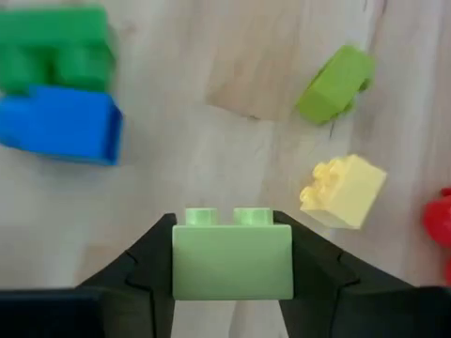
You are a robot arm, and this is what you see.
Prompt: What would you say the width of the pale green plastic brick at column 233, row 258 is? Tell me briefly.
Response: About 1.9 cm across.

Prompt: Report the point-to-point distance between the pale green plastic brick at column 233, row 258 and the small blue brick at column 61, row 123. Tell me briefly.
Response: 10.5 cm

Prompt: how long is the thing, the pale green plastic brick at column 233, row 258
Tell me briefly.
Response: 3.1 cm.

